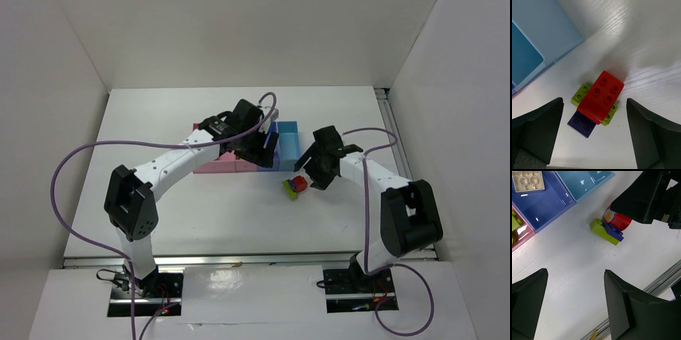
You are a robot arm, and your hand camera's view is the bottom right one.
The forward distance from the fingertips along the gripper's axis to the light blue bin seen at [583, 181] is 199 millimetres.
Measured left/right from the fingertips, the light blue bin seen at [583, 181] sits 11 millimetres right.
